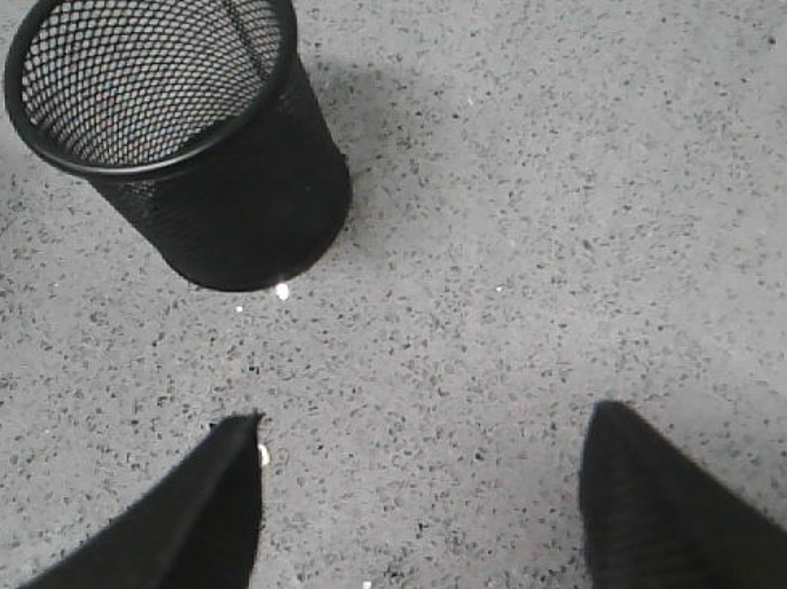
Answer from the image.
Prompt: How far is the bucket at pixel (179, 125) in front of your fingers, counting only the direction they point?
Response: 223 millimetres

Prompt: gripper axis vs the bucket at pixel (179, 125): inside 40 millimetres? Reply YES or NO.
Response: NO

